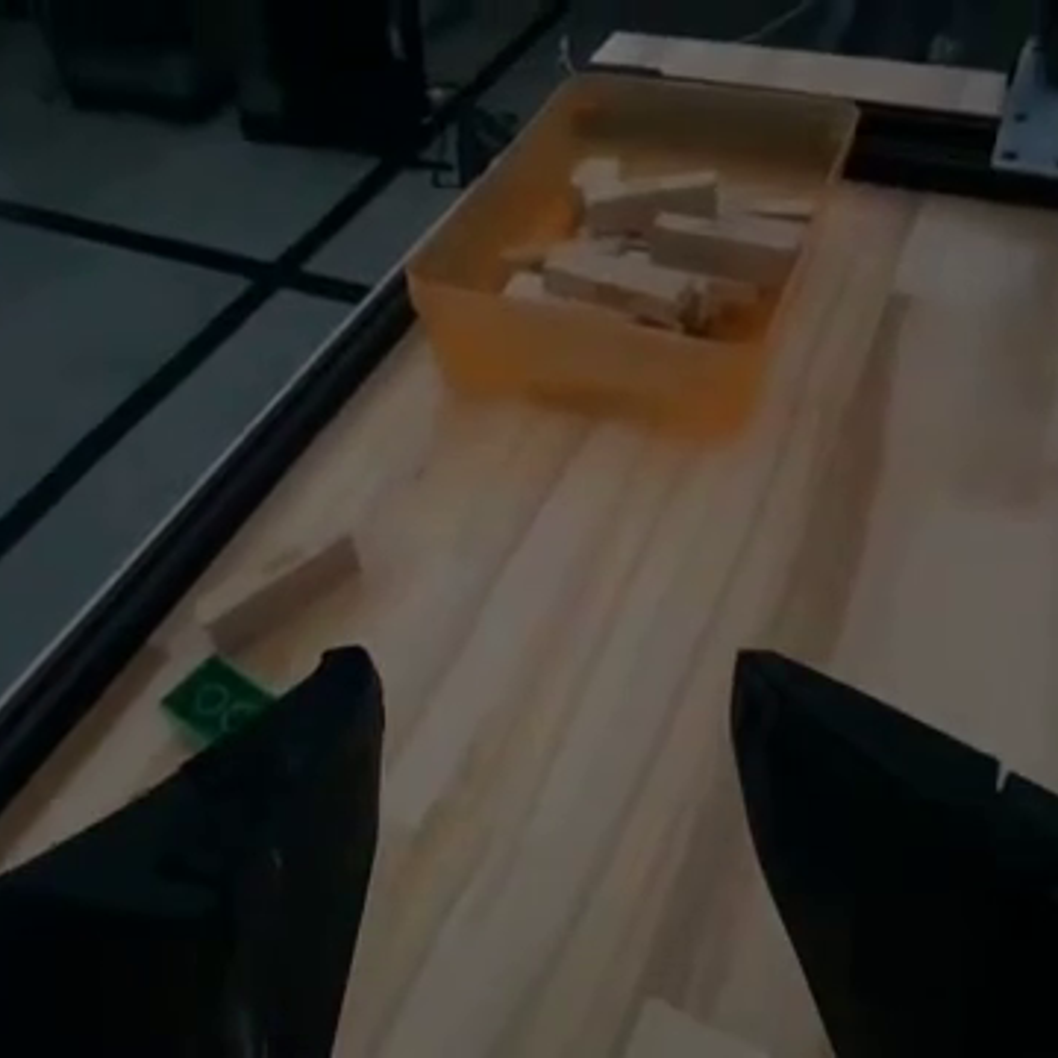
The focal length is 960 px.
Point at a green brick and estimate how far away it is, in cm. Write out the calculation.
Position in the image: (216, 703)
Opposite edges: (188, 728), (242, 674)
Size in pixels = sqrt((242 - 188)^2 + (728 - 674)^2) = 76 px
Actual size ≈ 2.9 cm
Distance = focal length * actual size / size in pixels = 960 * 2.9 / 76 = 36.6 cm
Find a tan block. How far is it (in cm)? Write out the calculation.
Position in the image: (260, 598)
Opposite edges: (205, 633), (352, 540)
Size in pixels = sqrt((352 - 205)^2 + (633 - 540)^2) = 174 px
Actual size ≈ 7.4 cm
Distance = focal length * actual size / size in pixels = 960 * 7.4 / 174 = 40.8 cm
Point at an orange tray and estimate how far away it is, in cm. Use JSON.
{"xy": [559, 354], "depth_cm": 47.5}
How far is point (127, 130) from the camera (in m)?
2.59
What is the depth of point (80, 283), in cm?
212.4
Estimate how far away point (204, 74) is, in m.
2.54
